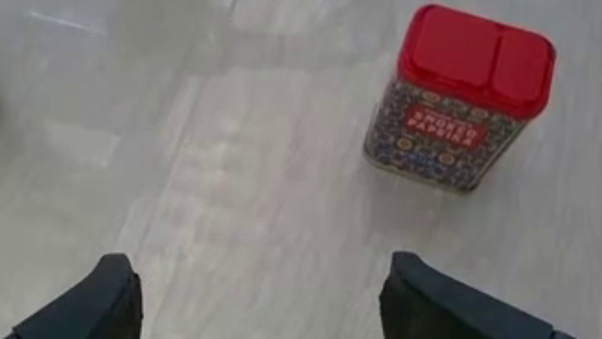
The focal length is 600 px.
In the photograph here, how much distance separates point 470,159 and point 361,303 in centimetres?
9.1

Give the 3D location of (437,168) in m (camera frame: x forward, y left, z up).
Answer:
(0.330, -0.070, 0.000)

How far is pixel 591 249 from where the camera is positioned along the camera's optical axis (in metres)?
0.334

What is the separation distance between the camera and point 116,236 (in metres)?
0.303

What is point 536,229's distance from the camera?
336 mm

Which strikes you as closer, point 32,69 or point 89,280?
point 89,280

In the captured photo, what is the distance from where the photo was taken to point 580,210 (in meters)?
0.345

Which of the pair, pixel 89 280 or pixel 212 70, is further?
pixel 212 70

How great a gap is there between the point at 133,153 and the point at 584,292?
0.804 ft

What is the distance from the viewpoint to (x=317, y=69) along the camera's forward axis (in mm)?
371

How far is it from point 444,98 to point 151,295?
6.65 inches

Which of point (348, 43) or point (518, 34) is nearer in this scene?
point (518, 34)

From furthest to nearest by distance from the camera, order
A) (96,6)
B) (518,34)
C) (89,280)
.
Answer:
(96,6) > (518,34) > (89,280)

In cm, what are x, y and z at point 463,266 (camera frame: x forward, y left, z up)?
(32.0, -8.1, -5.0)

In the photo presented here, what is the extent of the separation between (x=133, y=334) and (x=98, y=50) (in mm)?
303

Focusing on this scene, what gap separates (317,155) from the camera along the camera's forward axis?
1.120 feet

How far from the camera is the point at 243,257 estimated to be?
0.307 meters

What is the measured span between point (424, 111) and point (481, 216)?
0.241 feet

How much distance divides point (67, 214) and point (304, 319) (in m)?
0.136

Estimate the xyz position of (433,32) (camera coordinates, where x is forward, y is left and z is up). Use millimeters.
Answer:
(291, -60, 63)

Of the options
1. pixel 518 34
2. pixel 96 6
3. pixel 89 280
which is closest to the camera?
pixel 89 280

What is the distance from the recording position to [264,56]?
37.1 centimetres

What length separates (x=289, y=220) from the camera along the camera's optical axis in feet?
1.051
